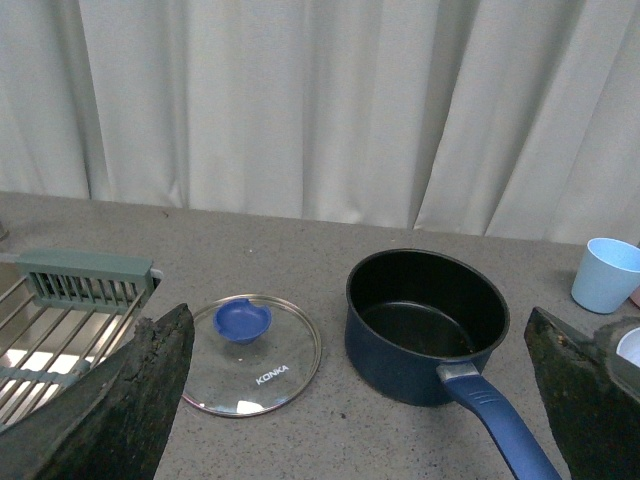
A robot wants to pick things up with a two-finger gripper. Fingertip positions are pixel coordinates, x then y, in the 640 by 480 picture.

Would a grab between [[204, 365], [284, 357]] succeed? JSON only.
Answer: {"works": false, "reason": "slips"}

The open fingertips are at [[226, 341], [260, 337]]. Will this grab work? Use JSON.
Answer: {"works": false, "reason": "too_narrow"}

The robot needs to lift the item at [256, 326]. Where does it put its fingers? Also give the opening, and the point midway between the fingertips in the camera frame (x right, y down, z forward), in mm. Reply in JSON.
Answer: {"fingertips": [[205, 343], [280, 335]], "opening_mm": 82, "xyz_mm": [-84, 103, 439]}

